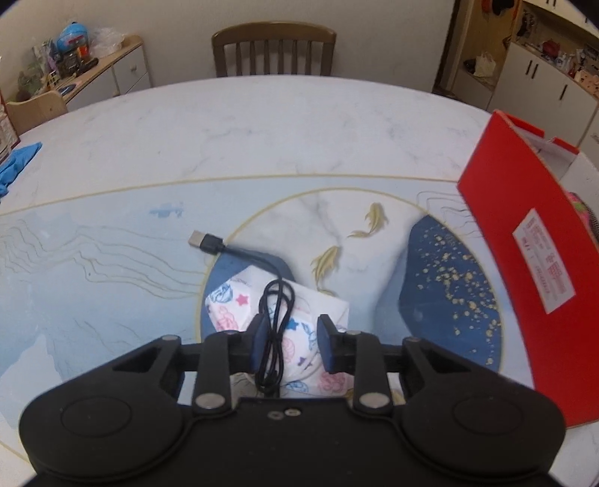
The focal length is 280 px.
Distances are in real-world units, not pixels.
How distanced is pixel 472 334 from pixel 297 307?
14.0 cm

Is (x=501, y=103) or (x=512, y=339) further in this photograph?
(x=501, y=103)

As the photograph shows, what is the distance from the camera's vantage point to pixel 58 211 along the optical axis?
238 millimetres

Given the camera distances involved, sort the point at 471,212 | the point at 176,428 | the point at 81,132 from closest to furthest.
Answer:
1. the point at 176,428
2. the point at 471,212
3. the point at 81,132

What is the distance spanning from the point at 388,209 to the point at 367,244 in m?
0.049

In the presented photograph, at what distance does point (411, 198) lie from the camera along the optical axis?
0.260 metres

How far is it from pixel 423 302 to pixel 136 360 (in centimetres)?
19.1

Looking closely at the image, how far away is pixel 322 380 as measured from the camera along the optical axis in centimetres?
15.2

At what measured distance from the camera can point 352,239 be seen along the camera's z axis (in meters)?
0.227

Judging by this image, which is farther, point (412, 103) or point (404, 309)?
point (412, 103)

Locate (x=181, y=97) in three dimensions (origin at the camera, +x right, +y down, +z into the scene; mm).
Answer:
(-190, -261, 380)

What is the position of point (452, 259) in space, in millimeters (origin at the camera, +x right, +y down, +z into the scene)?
(139, 3, 220)

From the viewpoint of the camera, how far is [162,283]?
0.646 ft

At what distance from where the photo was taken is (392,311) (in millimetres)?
191

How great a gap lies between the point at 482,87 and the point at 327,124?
262.0 cm

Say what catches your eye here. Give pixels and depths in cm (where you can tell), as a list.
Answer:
- marble table (225, 124): 32.6 cm
- black USB cable (275, 300)
- red box (524, 262): 17.7 cm
- blue cloth (19, 161)
- wooden chair (273, 32): 75.3 cm

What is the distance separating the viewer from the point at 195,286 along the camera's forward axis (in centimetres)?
19.7

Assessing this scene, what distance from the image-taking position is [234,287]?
0.197m
